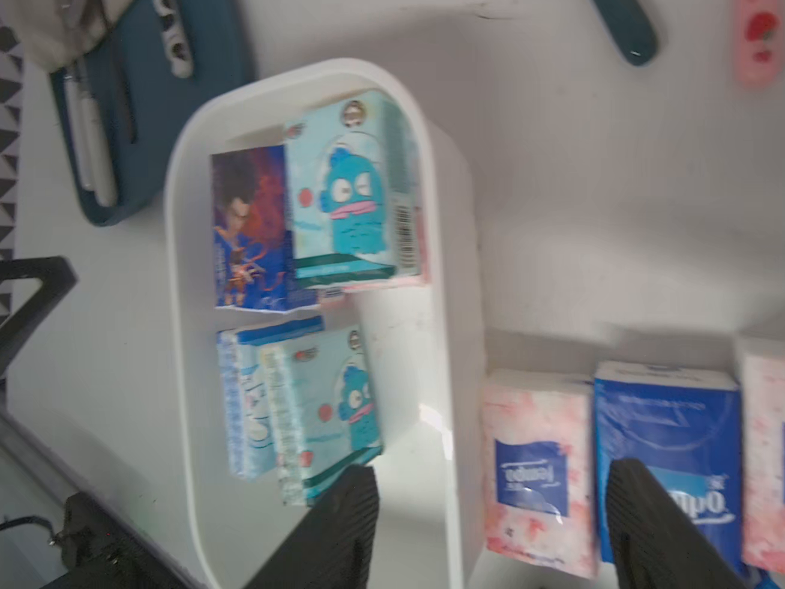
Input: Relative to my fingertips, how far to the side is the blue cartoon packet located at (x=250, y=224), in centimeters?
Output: 10.4 centimeters left
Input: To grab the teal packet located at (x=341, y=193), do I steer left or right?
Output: Left
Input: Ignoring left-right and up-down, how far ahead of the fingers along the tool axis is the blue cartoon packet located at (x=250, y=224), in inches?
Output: Around 4.5 inches
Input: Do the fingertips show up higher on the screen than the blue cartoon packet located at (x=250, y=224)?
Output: No
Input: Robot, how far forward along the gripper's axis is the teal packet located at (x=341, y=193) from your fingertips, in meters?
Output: Around 0.098 meters
